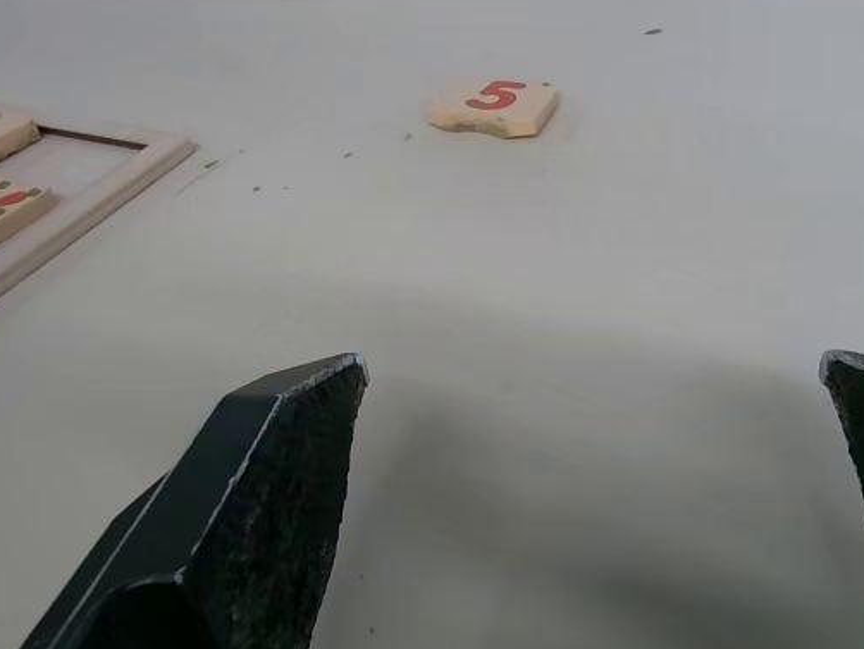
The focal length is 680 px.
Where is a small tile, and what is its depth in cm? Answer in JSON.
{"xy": [506, 109], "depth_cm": 20.1}
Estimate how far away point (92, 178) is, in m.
0.185
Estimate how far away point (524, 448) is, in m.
0.115
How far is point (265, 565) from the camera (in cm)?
6.7
